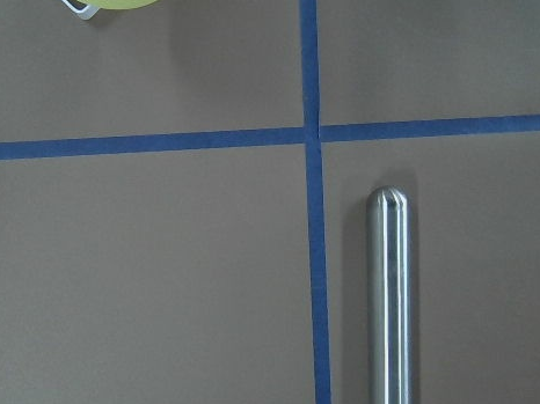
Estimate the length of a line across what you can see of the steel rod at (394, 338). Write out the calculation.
Actual size: about 2.4 cm
Endpoints: (371, 338), (411, 338)
Size in the image = 411 - 371 = 40 px
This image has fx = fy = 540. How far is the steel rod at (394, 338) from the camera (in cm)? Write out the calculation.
Depth = focal length * actual size / size in the image = 540 * 2.4 / 40 = 32.4 cm
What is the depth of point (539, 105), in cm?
32.7
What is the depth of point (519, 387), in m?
0.345
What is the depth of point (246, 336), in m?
0.333
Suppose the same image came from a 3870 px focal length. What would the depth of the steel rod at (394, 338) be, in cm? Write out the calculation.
Depth = focal length * actual size / size in the image = 3870 * 2.4 / 40 = 232.2 cm
